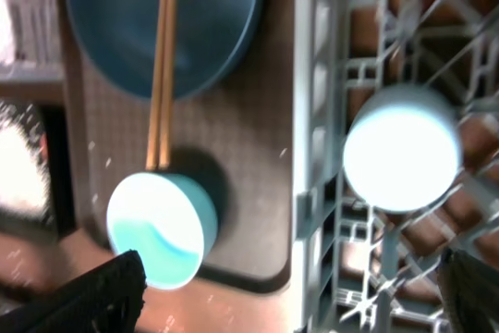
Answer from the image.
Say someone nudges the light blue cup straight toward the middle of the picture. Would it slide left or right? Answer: left
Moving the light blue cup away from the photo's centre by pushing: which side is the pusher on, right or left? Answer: left
